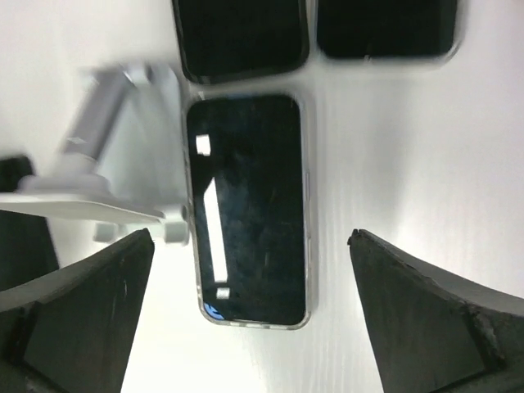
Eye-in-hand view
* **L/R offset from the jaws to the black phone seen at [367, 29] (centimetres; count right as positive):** +6.2
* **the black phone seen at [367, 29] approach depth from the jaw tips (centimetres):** 10.6
